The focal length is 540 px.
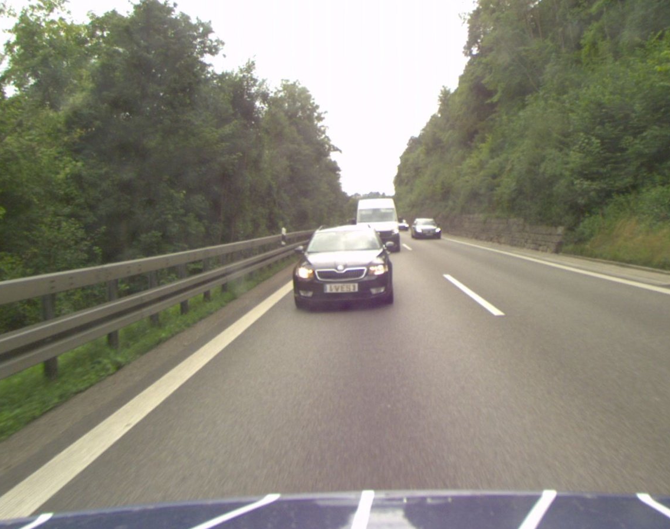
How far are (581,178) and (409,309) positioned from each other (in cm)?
1230

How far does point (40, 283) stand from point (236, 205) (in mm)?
16084

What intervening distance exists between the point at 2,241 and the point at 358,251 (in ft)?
31.1

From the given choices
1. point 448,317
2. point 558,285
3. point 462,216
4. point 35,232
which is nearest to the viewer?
point 448,317

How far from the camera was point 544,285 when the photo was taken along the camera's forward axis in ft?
38.6

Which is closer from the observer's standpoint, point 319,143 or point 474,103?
point 474,103

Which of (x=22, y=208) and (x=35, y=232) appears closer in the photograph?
(x=22, y=208)

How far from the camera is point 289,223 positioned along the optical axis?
4969cm

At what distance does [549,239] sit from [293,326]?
1464cm

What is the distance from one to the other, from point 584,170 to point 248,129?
59.1 feet

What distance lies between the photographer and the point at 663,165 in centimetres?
1734

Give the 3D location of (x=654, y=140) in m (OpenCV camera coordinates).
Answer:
(10.46, -4.05, 16.67)

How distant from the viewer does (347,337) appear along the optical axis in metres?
7.54

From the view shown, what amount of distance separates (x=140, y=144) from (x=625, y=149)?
18.0 m

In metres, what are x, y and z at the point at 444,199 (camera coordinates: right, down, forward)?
(11.05, -6.54, 53.02)

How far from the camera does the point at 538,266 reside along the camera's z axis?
15.9 meters

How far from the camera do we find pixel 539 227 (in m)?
21.8

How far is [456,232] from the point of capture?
42.0 m

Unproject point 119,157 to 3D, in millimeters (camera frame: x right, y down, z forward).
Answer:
(-8042, -4035, 20470)

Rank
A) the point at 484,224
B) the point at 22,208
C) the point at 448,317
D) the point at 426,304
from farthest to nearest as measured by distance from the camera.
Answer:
1. the point at 484,224
2. the point at 22,208
3. the point at 426,304
4. the point at 448,317

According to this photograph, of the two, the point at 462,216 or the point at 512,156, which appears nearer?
the point at 512,156

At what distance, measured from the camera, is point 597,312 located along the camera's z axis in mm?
8357

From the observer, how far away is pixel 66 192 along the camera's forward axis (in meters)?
17.2
